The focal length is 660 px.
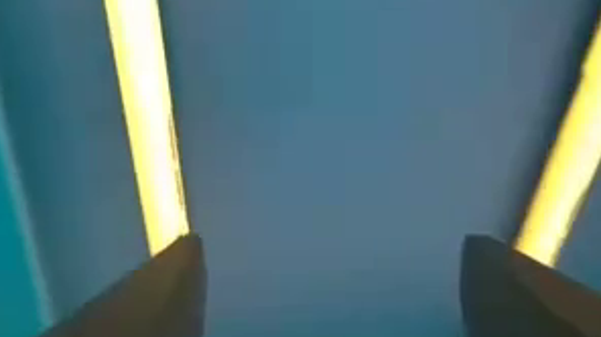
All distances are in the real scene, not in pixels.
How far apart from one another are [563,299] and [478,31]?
3.32 inches

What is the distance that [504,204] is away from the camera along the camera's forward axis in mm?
167

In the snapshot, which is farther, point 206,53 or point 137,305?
point 206,53

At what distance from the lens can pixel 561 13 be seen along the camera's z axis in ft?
0.499

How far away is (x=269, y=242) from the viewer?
0.533ft

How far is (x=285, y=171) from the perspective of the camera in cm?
15.7

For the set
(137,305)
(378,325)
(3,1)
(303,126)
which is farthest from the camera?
(378,325)

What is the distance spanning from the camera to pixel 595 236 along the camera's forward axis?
6.82 inches

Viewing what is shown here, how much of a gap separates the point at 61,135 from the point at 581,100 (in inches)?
4.70

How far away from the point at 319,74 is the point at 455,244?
0.187ft

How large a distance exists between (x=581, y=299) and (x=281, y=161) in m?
0.085

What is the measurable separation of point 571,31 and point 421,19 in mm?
36

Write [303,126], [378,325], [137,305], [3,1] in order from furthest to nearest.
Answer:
[378,325] > [303,126] > [3,1] > [137,305]

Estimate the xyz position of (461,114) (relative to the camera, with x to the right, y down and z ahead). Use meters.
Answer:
(0.038, -0.013, 0.158)

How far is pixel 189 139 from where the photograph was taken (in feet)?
0.495

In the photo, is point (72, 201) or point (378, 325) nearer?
point (72, 201)

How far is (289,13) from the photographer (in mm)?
145

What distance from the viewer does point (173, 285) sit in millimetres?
84

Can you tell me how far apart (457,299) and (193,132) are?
0.269 ft

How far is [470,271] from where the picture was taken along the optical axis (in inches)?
4.04

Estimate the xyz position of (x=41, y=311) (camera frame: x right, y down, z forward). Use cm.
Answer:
(-6.3, 3.4, 15.7)

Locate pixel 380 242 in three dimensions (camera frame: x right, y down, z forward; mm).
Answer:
(20, 18, 167)
